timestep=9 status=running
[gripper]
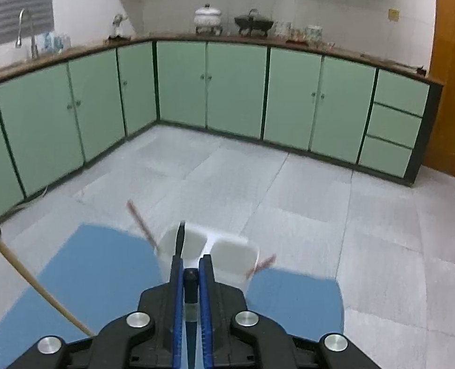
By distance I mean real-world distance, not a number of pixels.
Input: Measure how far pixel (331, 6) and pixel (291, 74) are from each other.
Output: around 0.82 meters
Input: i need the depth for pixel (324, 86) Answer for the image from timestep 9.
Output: around 1.78 meters
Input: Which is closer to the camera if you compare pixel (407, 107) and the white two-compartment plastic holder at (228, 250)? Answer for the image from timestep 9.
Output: the white two-compartment plastic holder at (228, 250)
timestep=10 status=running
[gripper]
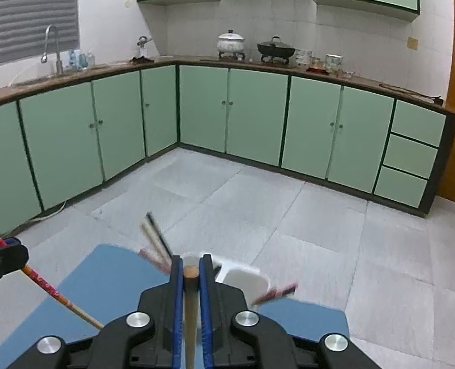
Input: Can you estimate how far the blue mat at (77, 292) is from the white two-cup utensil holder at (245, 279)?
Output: around 0.35 meters
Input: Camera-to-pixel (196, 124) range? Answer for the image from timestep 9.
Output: around 2.36 meters
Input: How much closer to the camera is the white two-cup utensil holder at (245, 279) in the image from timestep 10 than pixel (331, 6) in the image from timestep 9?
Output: 1.44 meters
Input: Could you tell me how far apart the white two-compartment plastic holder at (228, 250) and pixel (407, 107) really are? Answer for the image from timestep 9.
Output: around 1.77 meters
